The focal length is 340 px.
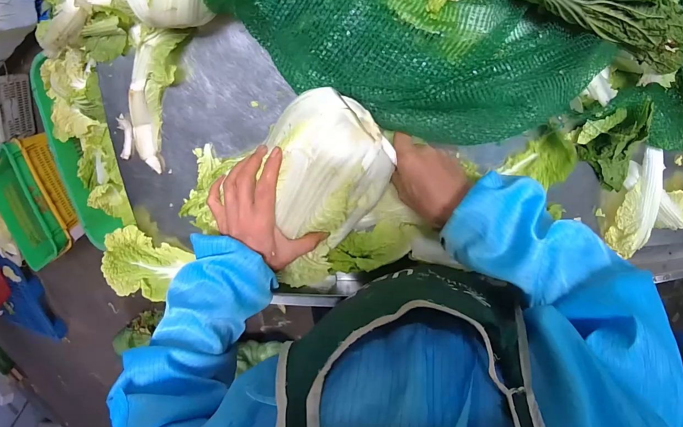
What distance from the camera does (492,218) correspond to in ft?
0.952

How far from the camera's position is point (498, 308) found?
29.6cm

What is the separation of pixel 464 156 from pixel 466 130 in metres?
0.103

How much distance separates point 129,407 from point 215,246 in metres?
0.200

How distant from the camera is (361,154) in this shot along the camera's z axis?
1.096 feet

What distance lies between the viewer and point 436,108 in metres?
0.317

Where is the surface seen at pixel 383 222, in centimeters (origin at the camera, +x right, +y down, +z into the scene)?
(5.6, 1.2, 45.7)

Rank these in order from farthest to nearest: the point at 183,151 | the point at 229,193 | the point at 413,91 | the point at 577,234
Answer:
1. the point at 183,151
2. the point at 229,193
3. the point at 413,91
4. the point at 577,234

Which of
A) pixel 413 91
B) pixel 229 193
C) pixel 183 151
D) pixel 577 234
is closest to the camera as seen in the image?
pixel 577 234

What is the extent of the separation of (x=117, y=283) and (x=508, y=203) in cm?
56.2

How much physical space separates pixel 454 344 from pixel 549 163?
274mm

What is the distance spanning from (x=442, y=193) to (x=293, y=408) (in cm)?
24.1

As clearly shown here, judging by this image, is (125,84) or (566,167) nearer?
(566,167)

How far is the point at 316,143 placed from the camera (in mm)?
334

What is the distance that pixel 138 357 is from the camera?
28.1cm

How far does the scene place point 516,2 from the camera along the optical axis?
0.275 meters

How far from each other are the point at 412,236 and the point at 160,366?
327 mm

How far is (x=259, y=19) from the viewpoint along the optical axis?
29.3 cm

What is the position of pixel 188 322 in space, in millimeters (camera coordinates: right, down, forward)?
(-163, 117, 324)

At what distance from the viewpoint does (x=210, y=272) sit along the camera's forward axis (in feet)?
1.148

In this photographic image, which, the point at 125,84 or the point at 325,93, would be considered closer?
the point at 325,93

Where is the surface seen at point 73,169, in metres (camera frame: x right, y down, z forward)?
(-0.702, -0.113, 0.682)

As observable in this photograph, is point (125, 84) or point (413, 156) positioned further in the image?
point (125, 84)
